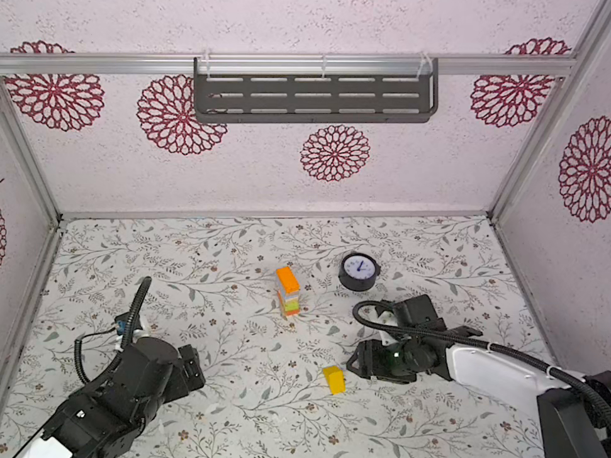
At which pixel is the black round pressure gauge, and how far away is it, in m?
(359, 271), 1.093 m
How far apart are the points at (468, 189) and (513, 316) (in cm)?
36.9
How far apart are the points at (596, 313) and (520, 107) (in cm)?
47.3
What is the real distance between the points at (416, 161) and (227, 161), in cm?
47.3
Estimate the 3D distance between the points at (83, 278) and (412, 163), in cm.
85.5
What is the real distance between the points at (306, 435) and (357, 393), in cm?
13.5
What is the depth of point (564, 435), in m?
0.458
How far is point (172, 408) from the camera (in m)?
0.905
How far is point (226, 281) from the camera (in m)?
1.110
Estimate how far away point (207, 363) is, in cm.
96.8
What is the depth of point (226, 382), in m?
0.944
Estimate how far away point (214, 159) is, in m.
1.151
